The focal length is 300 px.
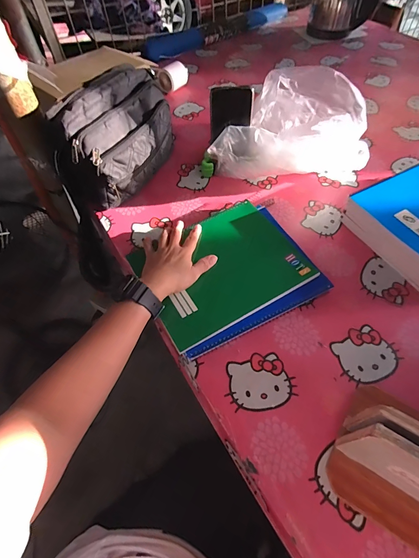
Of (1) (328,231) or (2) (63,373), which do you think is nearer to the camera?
(2) (63,373)

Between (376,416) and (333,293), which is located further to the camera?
(333,293)

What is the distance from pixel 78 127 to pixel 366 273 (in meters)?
0.531

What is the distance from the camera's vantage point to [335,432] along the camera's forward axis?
369 millimetres

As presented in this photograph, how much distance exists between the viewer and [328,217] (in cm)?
57.1

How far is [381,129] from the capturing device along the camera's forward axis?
718 mm

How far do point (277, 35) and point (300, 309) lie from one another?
1.063 metres

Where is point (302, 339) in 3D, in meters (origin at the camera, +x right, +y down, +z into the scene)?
(0.135, 0.088, 0.440)

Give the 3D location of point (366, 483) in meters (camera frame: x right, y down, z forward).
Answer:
(0.175, 0.229, 0.339)

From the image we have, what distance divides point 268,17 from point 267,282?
1.140 metres

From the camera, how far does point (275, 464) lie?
1.167 ft

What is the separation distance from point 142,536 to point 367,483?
0.884ft

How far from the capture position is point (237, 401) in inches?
15.59

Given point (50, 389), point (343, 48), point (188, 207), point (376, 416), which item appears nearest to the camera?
point (376, 416)

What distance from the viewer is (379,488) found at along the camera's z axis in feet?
1.102

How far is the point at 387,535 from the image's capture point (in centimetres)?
31.7

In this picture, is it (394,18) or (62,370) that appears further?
(394,18)

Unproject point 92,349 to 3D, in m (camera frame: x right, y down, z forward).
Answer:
(-0.138, 0.083, 0.359)

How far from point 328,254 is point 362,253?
5.7 cm

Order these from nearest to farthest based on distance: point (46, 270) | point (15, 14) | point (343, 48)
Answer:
point (15, 14) < point (343, 48) < point (46, 270)

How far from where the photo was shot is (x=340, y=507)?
332 mm

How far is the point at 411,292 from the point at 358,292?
8.3 centimetres

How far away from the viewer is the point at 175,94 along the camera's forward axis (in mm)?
862
